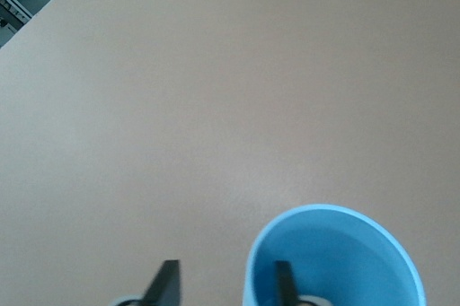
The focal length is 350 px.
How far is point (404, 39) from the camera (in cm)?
32.4
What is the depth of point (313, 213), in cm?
17.2
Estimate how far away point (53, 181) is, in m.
0.396
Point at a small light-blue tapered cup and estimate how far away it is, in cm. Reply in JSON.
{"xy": [334, 279], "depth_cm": 19.6}
